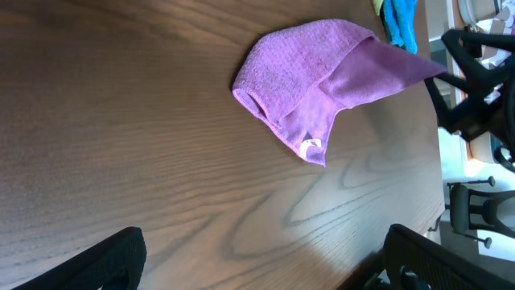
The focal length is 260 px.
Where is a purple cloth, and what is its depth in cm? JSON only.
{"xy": [320, 68], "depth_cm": 34.5}
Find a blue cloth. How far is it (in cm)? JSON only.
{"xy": [396, 27], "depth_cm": 55.6}
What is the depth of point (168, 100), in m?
0.25
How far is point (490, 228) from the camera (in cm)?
270.3
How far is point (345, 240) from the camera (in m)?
0.44
